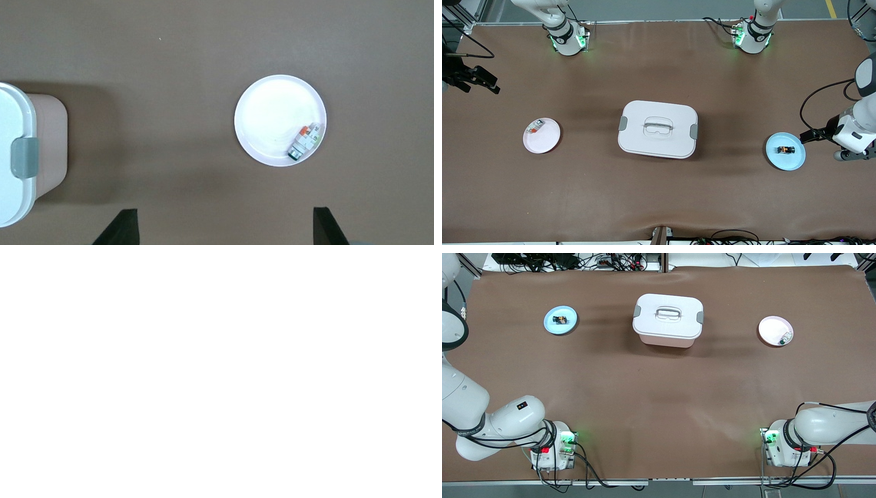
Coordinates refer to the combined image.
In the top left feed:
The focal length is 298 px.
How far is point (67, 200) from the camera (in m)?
0.631
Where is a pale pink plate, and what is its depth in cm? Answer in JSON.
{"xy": [267, 123], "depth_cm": 61.3}
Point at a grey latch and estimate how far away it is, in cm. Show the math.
Position in the image: (24, 156)
Opposite edges: (24, 138), (24, 179)
Apparent span = 179 - 138 = 41 px
Physical span: about 6.5 cm
Depth = focal length * physical span / apparent span = 298 * 6.5 / 41 = 47.2 cm
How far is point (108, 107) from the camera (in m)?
0.620
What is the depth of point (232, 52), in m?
0.611
